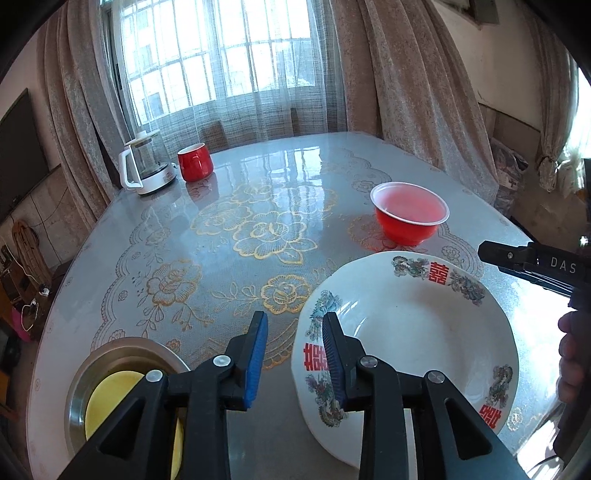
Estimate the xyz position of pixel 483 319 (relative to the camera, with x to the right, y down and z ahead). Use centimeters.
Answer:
(17.8, 5.8, 15.1)

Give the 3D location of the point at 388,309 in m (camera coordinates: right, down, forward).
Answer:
(0.087, 0.048, 0.193)

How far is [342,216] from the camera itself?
1.157ft

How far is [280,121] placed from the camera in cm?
93.1

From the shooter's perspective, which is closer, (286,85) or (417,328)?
(417,328)

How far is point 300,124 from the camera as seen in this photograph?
965 mm

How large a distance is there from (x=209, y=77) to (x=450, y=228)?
3.741 feet

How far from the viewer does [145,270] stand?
30.3 centimetres

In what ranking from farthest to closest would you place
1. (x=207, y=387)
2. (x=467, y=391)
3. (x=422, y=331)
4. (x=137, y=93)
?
1. (x=137, y=93)
2. (x=422, y=331)
3. (x=467, y=391)
4. (x=207, y=387)

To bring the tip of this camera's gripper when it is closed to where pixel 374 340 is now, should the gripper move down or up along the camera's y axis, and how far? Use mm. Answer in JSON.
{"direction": "down", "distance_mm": 37}

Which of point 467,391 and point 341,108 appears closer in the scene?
point 467,391

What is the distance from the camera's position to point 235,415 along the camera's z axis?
0.156m

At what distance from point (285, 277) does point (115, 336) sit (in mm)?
242

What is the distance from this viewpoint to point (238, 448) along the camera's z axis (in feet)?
0.438

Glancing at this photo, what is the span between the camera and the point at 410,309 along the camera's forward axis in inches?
7.55

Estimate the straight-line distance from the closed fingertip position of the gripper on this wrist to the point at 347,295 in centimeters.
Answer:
7.1

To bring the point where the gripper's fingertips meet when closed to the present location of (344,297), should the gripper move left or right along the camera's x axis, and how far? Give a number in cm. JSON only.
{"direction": "right", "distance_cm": 4.3}

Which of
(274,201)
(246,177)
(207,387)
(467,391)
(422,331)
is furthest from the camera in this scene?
(246,177)

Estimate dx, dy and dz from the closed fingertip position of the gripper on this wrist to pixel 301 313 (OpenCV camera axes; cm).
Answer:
(0.6, 0.7, 3.5)

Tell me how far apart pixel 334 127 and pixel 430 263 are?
102.6cm

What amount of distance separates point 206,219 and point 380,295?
32.4 cm

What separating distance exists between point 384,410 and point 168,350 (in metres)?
0.162

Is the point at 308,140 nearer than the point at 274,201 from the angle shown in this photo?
No

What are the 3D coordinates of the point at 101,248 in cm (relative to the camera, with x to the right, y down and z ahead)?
(-42.9, -2.0, 37.0)

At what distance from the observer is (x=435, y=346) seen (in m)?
0.170

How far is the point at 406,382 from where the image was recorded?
6.8cm

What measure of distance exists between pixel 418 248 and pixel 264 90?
0.972 metres
